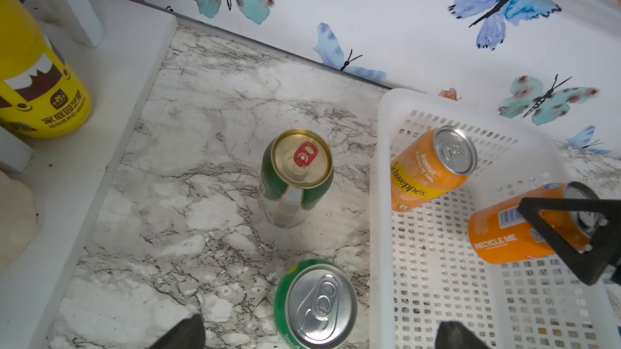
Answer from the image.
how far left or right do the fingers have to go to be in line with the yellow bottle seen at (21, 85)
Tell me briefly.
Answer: From here, 0.24 m to the left.
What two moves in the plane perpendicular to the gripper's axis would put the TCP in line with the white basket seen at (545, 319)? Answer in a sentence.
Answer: Shift 0.26 m to the right and 0.17 m down.
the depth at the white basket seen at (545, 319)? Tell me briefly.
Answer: About 0.30 m.
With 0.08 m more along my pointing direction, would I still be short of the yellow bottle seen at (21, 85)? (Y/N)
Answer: Y.
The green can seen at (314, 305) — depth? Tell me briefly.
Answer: 0.18 m or so.
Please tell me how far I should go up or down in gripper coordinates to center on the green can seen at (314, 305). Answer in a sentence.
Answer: The gripper's vertical error to the green can seen at (314, 305), expressed in its own frame, is 0.06 m down.
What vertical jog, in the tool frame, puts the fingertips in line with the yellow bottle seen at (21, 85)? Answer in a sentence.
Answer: You'd move 0.07 m up.
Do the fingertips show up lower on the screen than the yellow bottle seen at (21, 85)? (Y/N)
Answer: Y.
